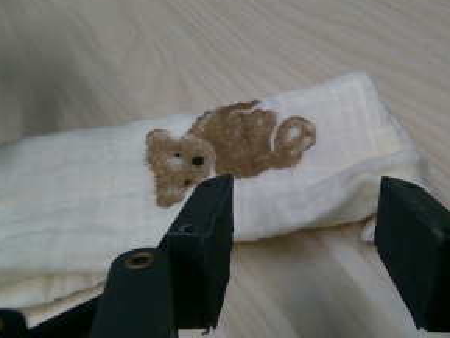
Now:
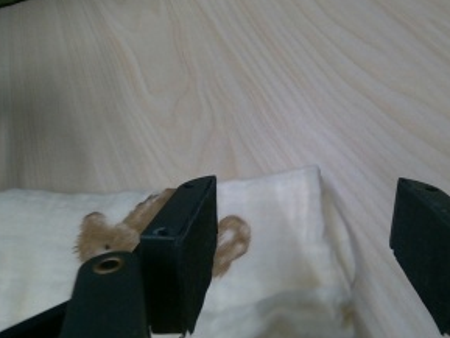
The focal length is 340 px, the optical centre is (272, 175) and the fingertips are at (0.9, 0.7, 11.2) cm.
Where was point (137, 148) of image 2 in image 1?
[93, 93]
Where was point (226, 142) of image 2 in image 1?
[179, 77]
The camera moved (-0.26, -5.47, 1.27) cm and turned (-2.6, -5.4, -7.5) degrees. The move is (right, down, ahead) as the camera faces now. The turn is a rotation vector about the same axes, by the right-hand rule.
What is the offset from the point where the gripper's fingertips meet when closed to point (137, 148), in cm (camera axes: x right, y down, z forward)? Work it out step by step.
Match in image 1: (93, 93)
Lens distortion: small
Corrected for the turn = (93, 93) rotated by (2.6, 5.4, 7.5) degrees = (143, 60)
Shift in y = 60 - 148 = -88 px
Pixels from centre = 60 - 175 = -115 px
Depth = (focal length * move down - pixels from centre * move ahead) / shift = (340 * (-5.47) - (-115) * 1.27) / (-88) = (-1859.8 - (-146.05)) / (-88) = -1713.75 / (-88) = 19.5 cm
Right of the camera = (x - centre x) * depth / focal length = (137 - 272) * 19.5 / 340 = -7.7 cm
Down from the camera = (y - centre y) * depth / focal length = (148 - 175) * 19.5 / 340 = -1.5 cm
From the fingertips = (right, down, depth) - fingertips = (-7.7, -1.5, 19.5) - (0.9, 0.7, 11.2) = (-8.6, -2.2, 8.3) cm
Between the fingers? no
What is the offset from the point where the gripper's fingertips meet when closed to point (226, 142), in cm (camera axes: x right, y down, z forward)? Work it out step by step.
Match in image 1: (179, 77)
Lens distortion: small
Corrected for the turn = (179, 77) rotated by (2.6, 5.4, 7.5) degrees = (226, 53)
Shift in y = 53 - 142 = -89 px
Pixels from centre = 53 - 175 = -122 px
Depth = (focal length * move down - pixels from centre * move ahead) / shift = (340 * (-5.47) - (-122) * 1.27) / (-89) = (-1859.8 - (-154.94)) / (-89) = -1704.86 / (-89) = 19.2 cm
Right of the camera = (x - centre x) * depth / focal length = (226 - 272) * 19.2 / 340 = -2.6 cm
Down from the camera = (y - centre y) * depth / focal length = (142 - 175) * 19.2 / 340 = -1.9 cm
From the fingertips = (right, down, depth) - fingertips = (-2.6, -1.9, 19.2) - (0.9, 0.7, 11.2) = (-3.5, -2.6, 8.0) cm
Between the fingers? no
